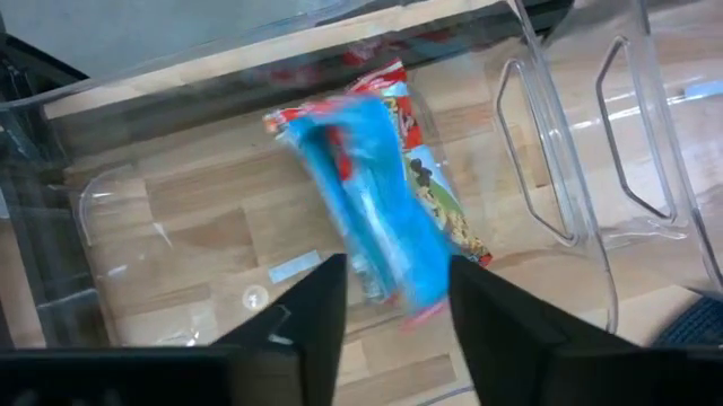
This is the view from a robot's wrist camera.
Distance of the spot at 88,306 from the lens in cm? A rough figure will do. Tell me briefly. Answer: Looks like 22 cm.
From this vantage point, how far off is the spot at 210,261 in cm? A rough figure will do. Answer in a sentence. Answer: It's roughly 23 cm from the lens.
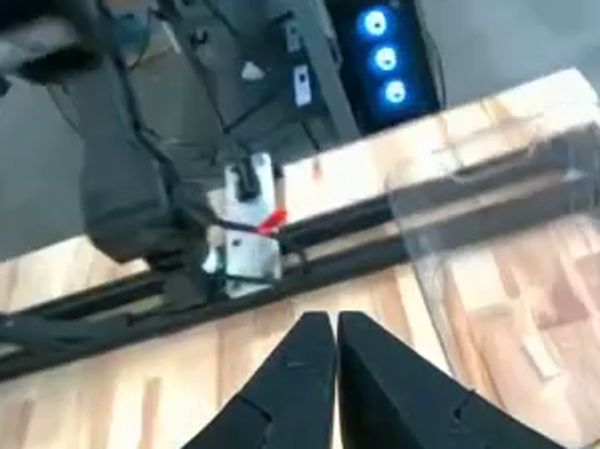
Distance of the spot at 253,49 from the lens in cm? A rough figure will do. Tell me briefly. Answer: Looks like 243 cm.
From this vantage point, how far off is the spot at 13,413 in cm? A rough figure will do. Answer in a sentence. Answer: It's roughly 60 cm from the lens.
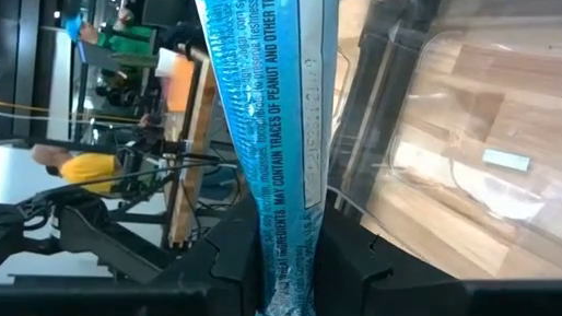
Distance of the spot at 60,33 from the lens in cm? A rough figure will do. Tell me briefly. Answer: Looks like 407 cm.
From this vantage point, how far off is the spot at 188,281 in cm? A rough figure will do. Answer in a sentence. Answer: It's roughly 6 cm from the lens.
